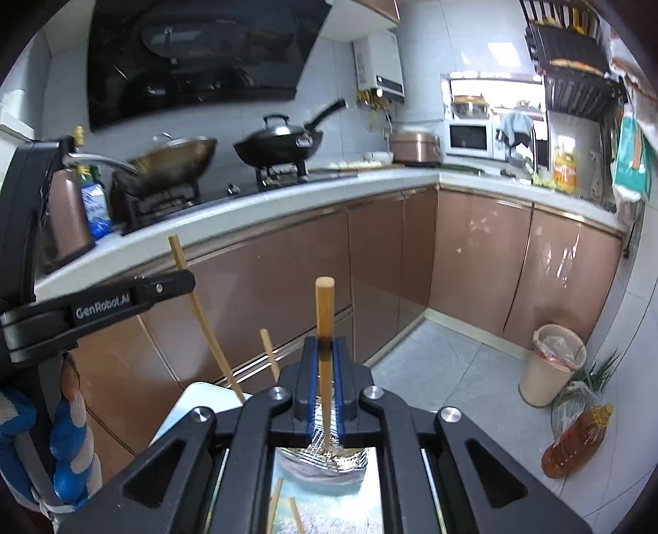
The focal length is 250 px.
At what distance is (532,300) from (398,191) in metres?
0.76

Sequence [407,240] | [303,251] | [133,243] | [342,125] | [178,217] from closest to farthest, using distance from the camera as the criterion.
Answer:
[133,243] → [178,217] → [303,251] → [407,240] → [342,125]

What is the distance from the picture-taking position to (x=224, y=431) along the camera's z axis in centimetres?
6.1

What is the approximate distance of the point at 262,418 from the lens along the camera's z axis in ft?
0.21

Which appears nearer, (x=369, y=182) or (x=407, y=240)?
(x=369, y=182)

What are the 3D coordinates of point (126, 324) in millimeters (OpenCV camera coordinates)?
(-382, 93, 367)

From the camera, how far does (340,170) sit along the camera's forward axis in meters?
1.01

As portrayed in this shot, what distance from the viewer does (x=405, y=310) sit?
1.11 meters

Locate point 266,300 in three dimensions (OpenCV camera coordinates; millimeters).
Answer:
(-139, 58, 585)

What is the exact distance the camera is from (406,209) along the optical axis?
874 millimetres

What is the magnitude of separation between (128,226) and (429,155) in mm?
1475

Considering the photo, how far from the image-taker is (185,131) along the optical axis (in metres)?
0.75

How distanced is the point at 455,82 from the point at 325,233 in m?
1.57

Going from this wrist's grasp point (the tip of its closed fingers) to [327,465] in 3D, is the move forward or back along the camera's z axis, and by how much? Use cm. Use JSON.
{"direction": "forward", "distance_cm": 13.9}

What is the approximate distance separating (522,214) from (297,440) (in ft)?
3.57

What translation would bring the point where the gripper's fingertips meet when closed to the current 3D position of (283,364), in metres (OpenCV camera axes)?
(-0.120, 0.210, 0.546)

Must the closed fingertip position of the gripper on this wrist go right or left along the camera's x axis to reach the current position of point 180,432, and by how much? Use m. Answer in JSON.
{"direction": "left", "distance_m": 0.042}

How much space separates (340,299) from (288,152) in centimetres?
48.9

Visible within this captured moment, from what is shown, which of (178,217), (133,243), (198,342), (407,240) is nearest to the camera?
(133,243)

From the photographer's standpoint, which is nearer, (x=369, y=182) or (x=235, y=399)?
(x=235, y=399)

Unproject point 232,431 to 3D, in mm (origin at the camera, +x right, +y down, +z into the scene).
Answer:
(-28, 47, 62)

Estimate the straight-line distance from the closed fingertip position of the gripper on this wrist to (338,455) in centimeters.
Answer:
24.8

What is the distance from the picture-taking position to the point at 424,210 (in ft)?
3.19

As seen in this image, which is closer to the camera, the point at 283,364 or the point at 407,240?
the point at 283,364

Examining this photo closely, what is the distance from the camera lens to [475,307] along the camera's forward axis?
1073 millimetres

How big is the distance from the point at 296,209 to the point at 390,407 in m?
0.53

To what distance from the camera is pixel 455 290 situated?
1.14 metres
